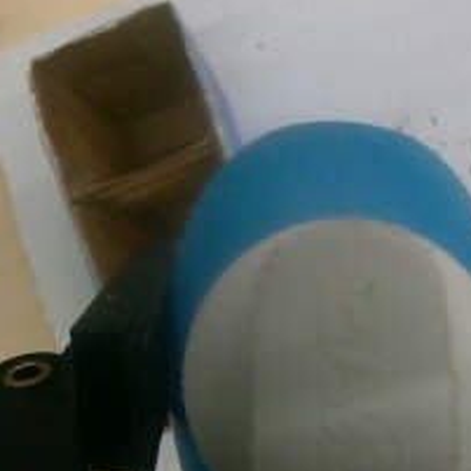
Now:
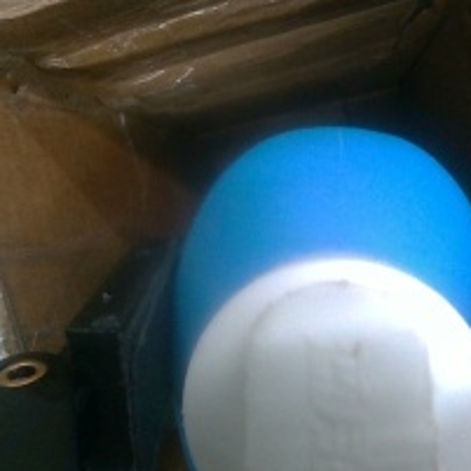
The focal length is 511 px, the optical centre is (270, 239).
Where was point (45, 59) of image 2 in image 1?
[96, 197]
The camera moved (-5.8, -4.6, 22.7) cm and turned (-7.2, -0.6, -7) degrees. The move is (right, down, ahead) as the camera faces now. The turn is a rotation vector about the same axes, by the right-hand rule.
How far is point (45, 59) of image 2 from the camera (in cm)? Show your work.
Same point in image 1: (96, 197)
Lens distortion: small
Without the rotation = (96, 197) rotated by (7.2, 0.6, 7) degrees = (109, 111)
Shift in x = 109 − 45 = 64 px
Pixels from centre = 109 − 270 = -161 px
Depth = (focal length × move right − pixels from centre × move ahead) ÷ shift = (511 × (-5.8) − (-161) × 22.7) ÷ 64 = (-2963.8 − (-3654.7)) ÷ 64 = 690.9 ÷ 64 = 10.8 cm
